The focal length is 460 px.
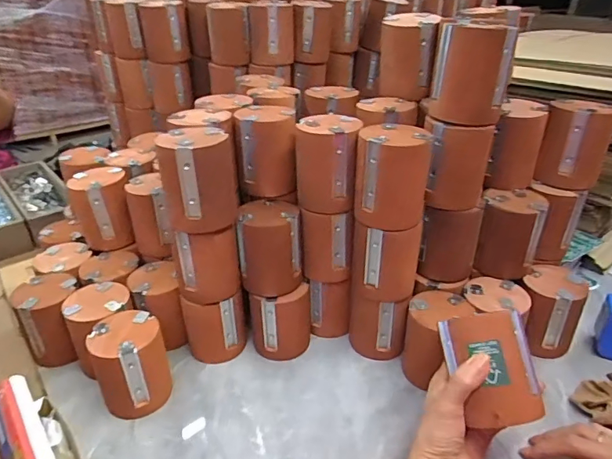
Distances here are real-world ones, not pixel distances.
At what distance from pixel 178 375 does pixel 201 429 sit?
3.64 inches

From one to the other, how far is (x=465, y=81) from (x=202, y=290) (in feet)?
1.280

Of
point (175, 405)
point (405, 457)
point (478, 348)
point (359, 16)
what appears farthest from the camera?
point (359, 16)

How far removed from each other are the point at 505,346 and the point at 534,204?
22.4 centimetres

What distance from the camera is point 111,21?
2.948 ft

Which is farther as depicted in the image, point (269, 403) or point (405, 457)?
point (269, 403)

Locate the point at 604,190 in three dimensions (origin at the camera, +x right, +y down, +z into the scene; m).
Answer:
(0.463, -0.060, 0.717)

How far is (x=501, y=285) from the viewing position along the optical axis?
0.591 m

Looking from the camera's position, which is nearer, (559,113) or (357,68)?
(559,113)

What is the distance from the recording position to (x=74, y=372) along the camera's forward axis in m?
0.608

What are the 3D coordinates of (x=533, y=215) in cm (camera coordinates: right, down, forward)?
(27.3, -1.7, 55.5)

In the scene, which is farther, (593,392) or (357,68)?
(357,68)

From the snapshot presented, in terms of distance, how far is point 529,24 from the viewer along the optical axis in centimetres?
163.1

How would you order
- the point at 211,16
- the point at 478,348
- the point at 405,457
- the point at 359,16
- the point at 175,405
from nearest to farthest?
1. the point at 478,348
2. the point at 405,457
3. the point at 175,405
4. the point at 211,16
5. the point at 359,16

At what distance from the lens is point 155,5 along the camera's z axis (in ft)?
2.835

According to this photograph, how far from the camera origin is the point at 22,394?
44.0 centimetres

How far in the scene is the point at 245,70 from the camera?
0.876 metres

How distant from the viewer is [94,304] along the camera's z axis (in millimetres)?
575

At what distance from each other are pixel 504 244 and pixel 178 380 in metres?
0.450

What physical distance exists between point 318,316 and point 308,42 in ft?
1.721

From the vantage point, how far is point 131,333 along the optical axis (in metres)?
0.524

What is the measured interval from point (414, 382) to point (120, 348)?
354 mm

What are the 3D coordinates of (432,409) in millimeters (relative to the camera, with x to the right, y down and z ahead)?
(120, 170, 438)
